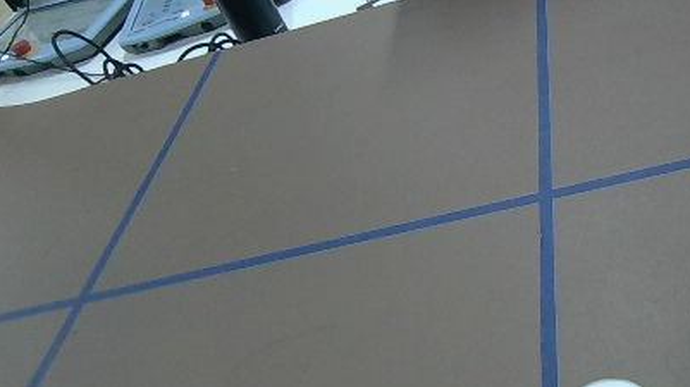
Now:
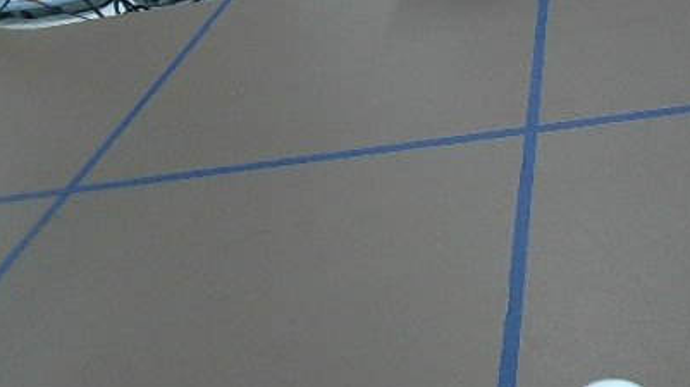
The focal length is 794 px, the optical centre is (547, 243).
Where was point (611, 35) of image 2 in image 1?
[618, 70]
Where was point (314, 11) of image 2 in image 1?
[305, 62]
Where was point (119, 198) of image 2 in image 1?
[134, 306]
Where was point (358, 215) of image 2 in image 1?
[378, 313]
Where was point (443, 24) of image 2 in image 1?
[441, 69]
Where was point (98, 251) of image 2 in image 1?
[120, 373]
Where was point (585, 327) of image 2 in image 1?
out of view
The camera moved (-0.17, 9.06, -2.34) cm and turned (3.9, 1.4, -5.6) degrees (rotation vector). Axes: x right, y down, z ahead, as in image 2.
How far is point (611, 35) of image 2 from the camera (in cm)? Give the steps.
In image 1: (618, 70)
Lens distortion: small
With the camera's turn undone = (618, 70) rotated by (-3.9, -1.4, 5.6) degrees = (611, 133)
Parallax in y = 133 - 35 = 98 px
Pixels from centre = 133 - 243 = -110 px
Depth = (focal length · move down - pixels from centre · move ahead) / parallax = (794 · 9.06 - (-110) · (-2.34)) / 98 = (7193.64 - 257.4) / 98 = 6936.24 / 98 = 70.8 cm
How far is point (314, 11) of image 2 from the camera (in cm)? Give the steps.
In image 1: (305, 62)
Lens distortion: small
With the camera's turn undone = (305, 62) rotated by (-3.9, -1.4, 5.6) degrees = (303, 93)
Parallax in y = 93 - 11 = 82 px
Pixels from centre = 93 - 243 = -150 px
Depth = (focal length · move down - pixels from centre · move ahead) / parallax = (794 · 9.06 - (-150) · (-2.34)) / 82 = (7193.64 - 351) / 82 = 6842.64 / 82 = 83.4 cm
